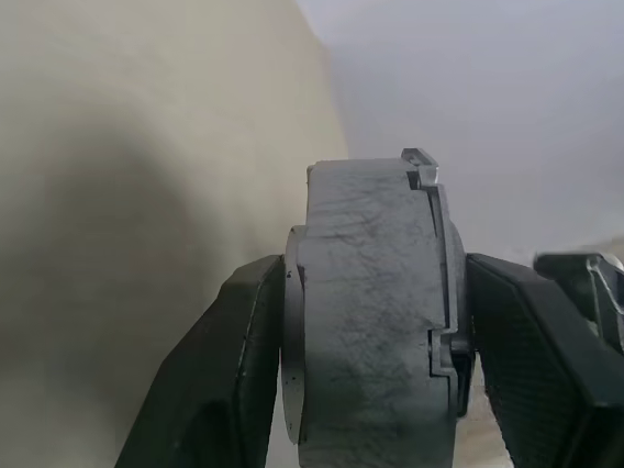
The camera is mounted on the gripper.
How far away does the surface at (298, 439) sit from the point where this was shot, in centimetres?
about 8.6 centimetres

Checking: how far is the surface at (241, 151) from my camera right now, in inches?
about 9.8 inches

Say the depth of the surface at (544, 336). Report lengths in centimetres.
about 6.5 centimetres

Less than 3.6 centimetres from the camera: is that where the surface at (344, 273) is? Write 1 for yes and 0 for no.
0

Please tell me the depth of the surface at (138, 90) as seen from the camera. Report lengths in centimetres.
about 17.2 centimetres

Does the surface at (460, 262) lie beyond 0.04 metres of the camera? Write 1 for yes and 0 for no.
1

